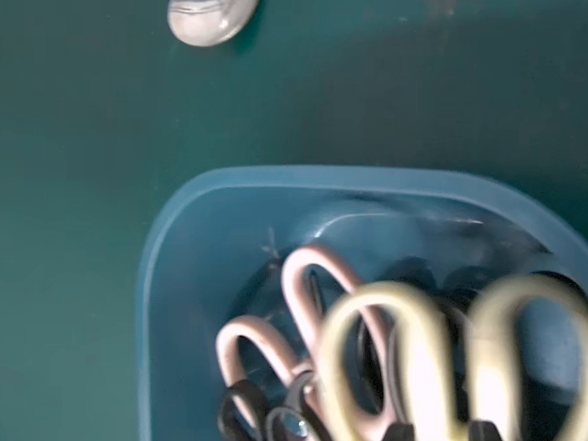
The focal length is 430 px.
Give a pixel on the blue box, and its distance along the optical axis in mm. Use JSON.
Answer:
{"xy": [162, 313], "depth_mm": 170}

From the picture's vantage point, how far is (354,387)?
0.150m

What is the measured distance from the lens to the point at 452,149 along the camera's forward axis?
158 millimetres

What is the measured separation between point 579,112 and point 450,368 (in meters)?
0.091

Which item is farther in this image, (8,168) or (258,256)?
(8,168)

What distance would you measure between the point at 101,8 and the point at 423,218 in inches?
9.76

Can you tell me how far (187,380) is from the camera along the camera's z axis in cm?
17.9

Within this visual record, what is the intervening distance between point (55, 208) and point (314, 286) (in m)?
0.245

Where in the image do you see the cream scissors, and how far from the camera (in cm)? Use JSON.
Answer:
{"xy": [423, 358], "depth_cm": 12.6}

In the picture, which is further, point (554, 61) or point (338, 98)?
point (338, 98)

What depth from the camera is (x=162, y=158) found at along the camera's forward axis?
0.274 metres

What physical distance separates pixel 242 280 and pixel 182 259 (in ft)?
0.087

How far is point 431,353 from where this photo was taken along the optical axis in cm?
12.6

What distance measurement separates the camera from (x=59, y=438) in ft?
1.198

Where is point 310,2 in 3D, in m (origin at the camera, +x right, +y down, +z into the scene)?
(0.009, -0.092, 0.200)

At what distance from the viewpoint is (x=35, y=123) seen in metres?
0.364

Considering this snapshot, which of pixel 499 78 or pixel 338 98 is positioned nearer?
pixel 499 78

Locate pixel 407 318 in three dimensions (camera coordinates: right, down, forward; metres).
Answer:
(0.036, 0.028, 0.131)

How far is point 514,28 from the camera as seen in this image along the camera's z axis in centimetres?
14.0
